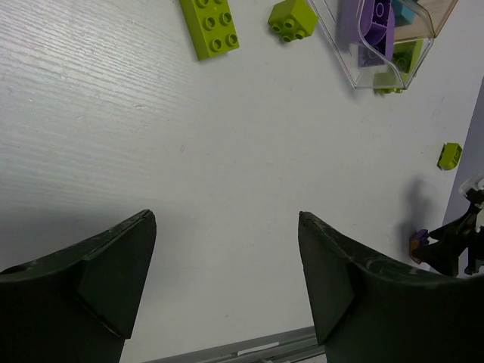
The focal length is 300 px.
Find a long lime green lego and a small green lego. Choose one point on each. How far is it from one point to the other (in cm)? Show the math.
Long lime green lego: at (209, 20), depth ≈ 22.8 cm
Small green lego: at (451, 153), depth ≈ 56.0 cm
Gap across the image ≈ 43.6 cm
Depth gap = 56.0 - 22.8 = 33.2 cm
Straight-line distance = √(gap across the image² + depth gap²) = √(43.6² + 33.2²) = 54.8 cm
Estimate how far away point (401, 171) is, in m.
0.489
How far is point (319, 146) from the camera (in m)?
0.360
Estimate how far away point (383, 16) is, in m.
0.312
